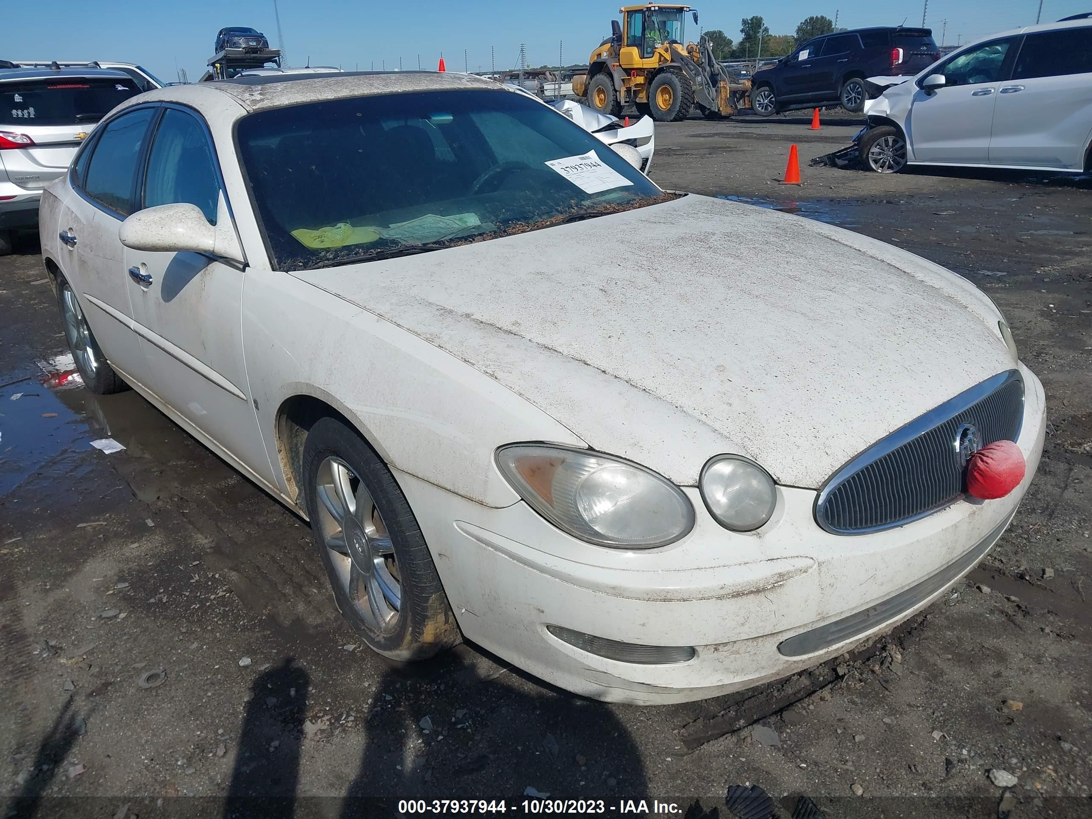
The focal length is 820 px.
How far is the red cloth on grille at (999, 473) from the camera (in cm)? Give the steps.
Edge pixels: (966, 470), (1025, 470)
True size ≈ 14.6 cm
Size in pixels = 1025 - 966 = 59 px
Distance = focal length * true size / size in pixels = 820 * 14.6 / 59 = 202.9 cm
